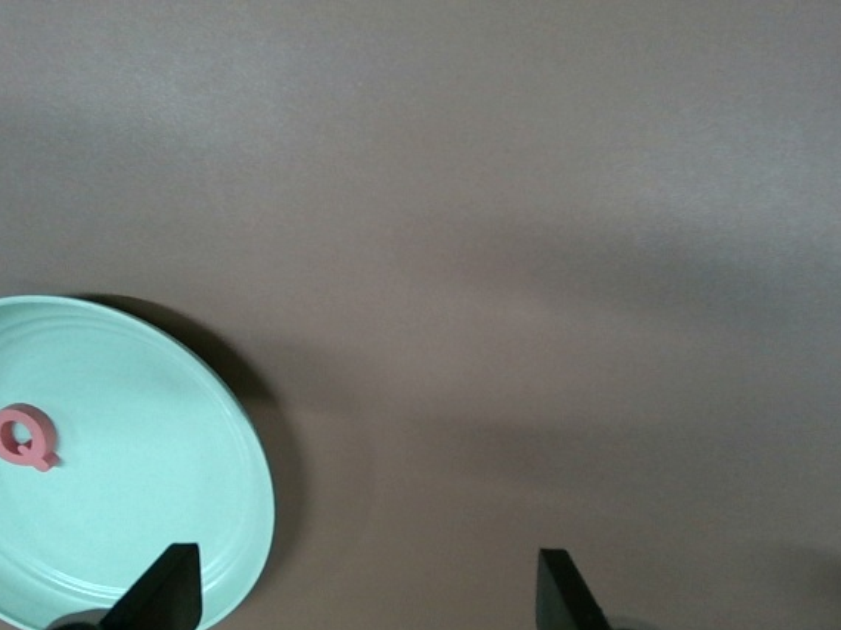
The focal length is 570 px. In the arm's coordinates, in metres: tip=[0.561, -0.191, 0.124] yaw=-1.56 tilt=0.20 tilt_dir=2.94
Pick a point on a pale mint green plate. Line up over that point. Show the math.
Pale mint green plate: at (137, 503)
Where the gripper would land: (396, 411)
Offset right in the image ~ -0.143 m
Offset up in the image ~ -0.054 m
Image right, in the arm's axes = (cos(yaw), sin(yaw)) = (cos(-1.56), sin(-1.56)) = (0.011, -1.000)
Image up, in the arm's axes = (-sin(yaw), cos(yaw)) = (1.000, 0.011)
Move = offset right * image right + offset up * image up = -0.143 * (0.011, -1.000) + (-0.054) * (1.000, 0.011) = (-0.056, 0.142) m
Goal = tip + move = (0.561, -0.191) + (-0.056, 0.142) = (0.505, -0.049) m
Distance to move = sqrt((-0.056)**2 + 0.142**2) = 0.153 m
Lined up before the move (within 0.02 m)? 0.153 >= 0.02, so no
